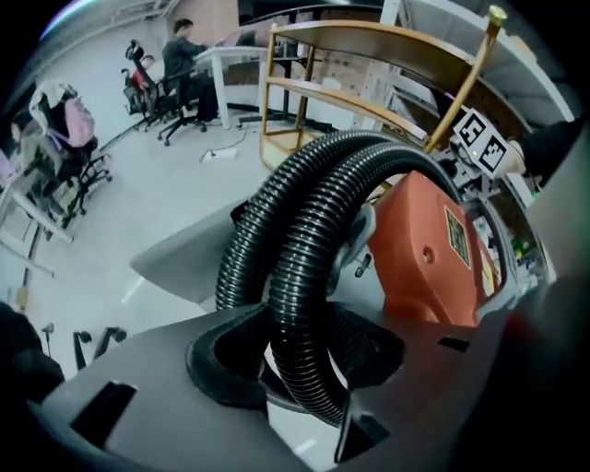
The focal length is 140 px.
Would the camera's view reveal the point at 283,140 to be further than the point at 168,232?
Yes

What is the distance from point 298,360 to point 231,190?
77.7 centimetres

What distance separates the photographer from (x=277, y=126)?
1144 millimetres

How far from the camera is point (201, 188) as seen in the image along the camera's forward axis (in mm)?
683

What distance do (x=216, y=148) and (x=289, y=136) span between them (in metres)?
0.601

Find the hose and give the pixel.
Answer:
[305, 276]

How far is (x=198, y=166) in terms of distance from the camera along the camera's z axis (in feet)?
2.557

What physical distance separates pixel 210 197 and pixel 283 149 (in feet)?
1.456

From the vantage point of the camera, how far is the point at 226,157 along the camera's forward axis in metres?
0.831

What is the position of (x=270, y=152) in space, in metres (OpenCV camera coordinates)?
(-0.132, -0.426, 0.647)

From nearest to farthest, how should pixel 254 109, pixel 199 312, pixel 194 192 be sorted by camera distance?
1. pixel 199 312
2. pixel 194 192
3. pixel 254 109

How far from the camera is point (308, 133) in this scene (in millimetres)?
739

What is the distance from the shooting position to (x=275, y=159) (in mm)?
646

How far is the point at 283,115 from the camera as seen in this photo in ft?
3.517

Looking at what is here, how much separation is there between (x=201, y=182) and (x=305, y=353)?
941mm

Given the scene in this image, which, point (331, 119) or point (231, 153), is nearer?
point (231, 153)

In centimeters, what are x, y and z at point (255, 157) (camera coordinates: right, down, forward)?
(-27.4, -53.1, 85.1)

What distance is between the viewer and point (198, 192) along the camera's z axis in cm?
66.9
